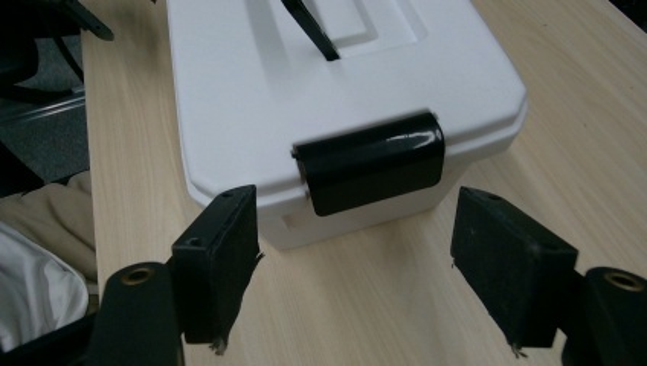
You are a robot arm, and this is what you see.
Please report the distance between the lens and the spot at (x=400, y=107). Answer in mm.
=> 162 mm
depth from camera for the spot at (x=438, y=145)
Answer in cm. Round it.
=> 15 cm
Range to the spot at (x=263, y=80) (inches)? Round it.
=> 7 in
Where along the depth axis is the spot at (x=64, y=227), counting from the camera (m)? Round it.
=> 0.39 m
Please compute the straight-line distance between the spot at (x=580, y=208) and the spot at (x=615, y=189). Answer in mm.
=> 38 mm
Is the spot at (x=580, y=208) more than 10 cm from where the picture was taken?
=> Yes
